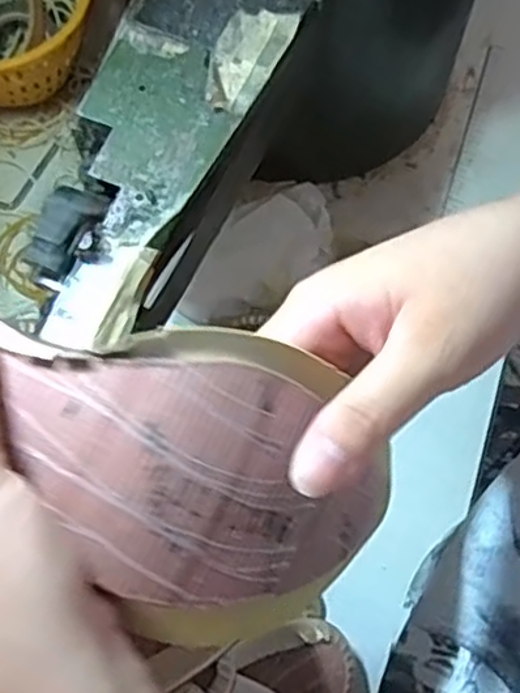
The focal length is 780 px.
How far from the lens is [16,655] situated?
0.632 feet

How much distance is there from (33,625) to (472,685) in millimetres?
203

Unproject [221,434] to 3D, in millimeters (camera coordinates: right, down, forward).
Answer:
(-12, 27, 242)

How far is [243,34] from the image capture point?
1.115 feet

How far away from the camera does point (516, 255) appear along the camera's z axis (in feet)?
0.848

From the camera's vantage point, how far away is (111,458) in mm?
230

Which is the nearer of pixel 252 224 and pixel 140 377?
pixel 140 377

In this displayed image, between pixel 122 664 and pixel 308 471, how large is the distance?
75 millimetres

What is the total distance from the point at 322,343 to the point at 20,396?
0.318 ft

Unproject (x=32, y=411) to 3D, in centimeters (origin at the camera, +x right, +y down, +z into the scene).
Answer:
(-6.7, 1.9, 23.2)

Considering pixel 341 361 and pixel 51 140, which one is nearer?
pixel 341 361

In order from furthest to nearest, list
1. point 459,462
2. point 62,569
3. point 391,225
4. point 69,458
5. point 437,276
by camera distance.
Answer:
point 391,225
point 459,462
point 437,276
point 69,458
point 62,569

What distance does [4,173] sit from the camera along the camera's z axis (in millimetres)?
522

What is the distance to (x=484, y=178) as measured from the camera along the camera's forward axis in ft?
1.737

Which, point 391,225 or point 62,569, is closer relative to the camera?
point 62,569

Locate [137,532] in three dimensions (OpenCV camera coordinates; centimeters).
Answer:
(-3.5, 5.4, 23.2)

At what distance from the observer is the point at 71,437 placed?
23.1 centimetres

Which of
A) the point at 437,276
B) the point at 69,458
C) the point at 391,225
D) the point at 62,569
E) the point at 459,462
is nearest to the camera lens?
the point at 62,569

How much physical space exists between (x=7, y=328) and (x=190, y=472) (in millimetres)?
70

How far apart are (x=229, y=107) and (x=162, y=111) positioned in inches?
1.12

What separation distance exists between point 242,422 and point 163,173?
12.4cm

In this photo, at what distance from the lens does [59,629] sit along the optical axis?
19.9 cm

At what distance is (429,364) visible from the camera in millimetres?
247
